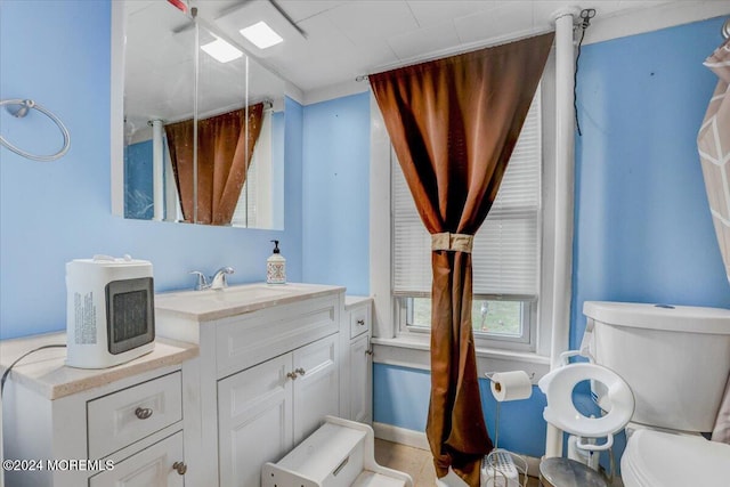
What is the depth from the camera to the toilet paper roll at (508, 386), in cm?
133.6
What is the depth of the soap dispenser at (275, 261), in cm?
175.6
